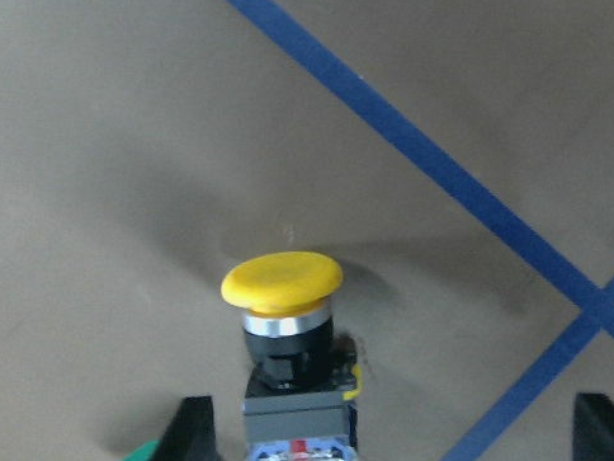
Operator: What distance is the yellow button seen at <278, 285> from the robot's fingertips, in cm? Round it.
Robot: 6 cm
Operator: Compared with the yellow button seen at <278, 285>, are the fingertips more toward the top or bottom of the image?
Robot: bottom
